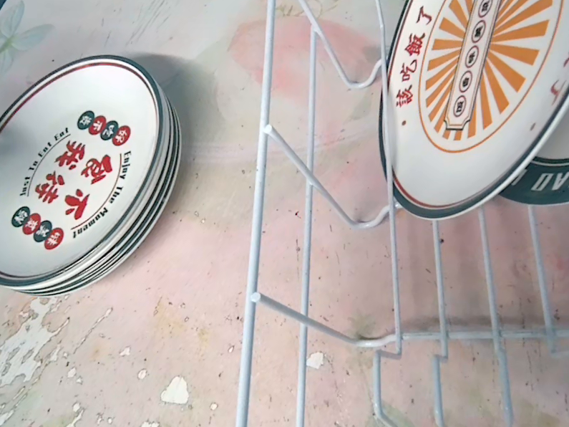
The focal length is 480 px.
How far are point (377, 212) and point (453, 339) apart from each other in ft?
0.304

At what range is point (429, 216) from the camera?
26.5cm

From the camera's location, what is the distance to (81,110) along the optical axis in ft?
1.431

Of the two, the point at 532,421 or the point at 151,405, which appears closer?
the point at 532,421

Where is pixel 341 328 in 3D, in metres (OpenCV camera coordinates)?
(0.036, 0.069, 0.306)

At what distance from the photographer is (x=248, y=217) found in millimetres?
366

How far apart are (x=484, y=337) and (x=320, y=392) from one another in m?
0.101

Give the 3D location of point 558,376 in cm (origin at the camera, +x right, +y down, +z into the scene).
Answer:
(14.6, 8.2, 25.7)

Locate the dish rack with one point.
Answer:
(253, 301)

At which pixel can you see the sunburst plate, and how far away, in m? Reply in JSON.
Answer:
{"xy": [501, 27], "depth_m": 0.255}

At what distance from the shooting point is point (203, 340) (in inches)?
13.18

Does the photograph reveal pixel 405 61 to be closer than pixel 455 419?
No

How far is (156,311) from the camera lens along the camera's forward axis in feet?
1.175

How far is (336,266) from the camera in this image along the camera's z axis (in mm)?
325

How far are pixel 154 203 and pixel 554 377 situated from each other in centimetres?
27.8

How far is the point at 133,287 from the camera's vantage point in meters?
0.375

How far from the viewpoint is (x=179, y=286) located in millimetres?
360

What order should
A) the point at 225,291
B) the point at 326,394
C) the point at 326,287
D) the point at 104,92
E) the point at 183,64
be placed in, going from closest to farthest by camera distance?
the point at 326,394
the point at 326,287
the point at 225,291
the point at 104,92
the point at 183,64

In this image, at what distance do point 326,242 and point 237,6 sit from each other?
257 millimetres
